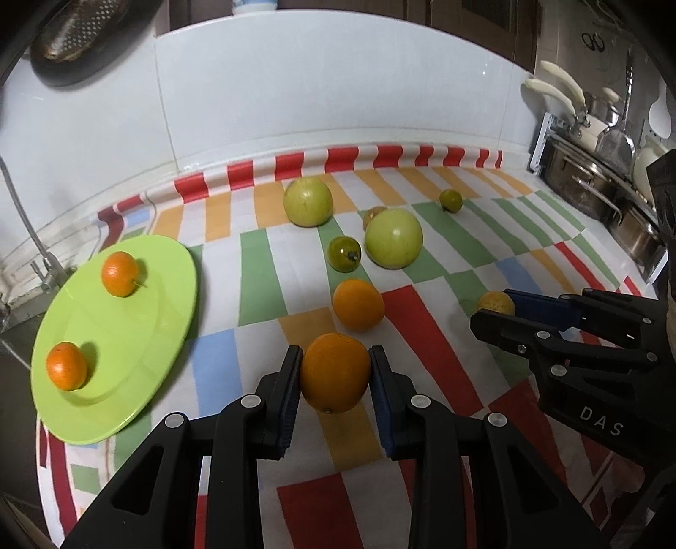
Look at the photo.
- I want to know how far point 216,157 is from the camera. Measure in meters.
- approximately 0.29 m
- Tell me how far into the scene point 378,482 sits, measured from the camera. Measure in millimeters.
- approximately 109 mm
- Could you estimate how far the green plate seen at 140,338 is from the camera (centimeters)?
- approximately 16 cm
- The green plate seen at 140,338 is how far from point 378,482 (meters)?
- approximately 0.19 m
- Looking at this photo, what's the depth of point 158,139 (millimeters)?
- approximately 242 mm
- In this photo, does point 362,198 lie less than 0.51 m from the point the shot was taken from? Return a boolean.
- true
